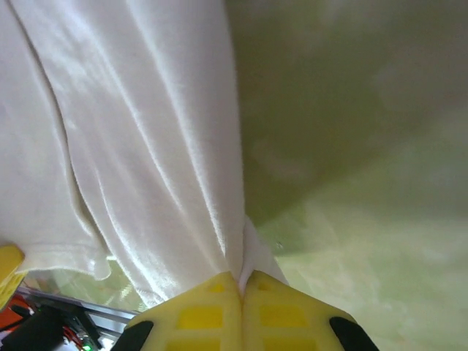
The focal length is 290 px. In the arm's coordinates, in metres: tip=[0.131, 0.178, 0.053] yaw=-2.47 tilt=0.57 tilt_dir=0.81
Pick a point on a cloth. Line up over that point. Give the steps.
Cloth: pixel (139, 72)
Spot straight below the gripper: (291, 219)
Error right in the picture ~ -0.071 m
Error up in the picture ~ 0.057 m
Picture right, in the arm's axes = (cos(yaw), sin(yaw)) = (cos(-2.47), sin(-2.47)) = (-0.783, -0.622)
Picture up, in the arm's axes = (-sin(yaw), cos(yaw)) = (0.622, -0.783)
Move = error right * picture right + error up * picture up = -0.071 * (-0.783, -0.622) + 0.057 * (0.622, -0.783) = (0.091, 0.000) m
Goal = tip + move = (0.131, 0.178) + (0.091, 0.000) = (0.222, 0.178) m
Distance to move = sqrt(0.091**2 + 0.000**2) = 0.091 m
Lined up already (within 0.02 m)? 0.091 >= 0.02, so no
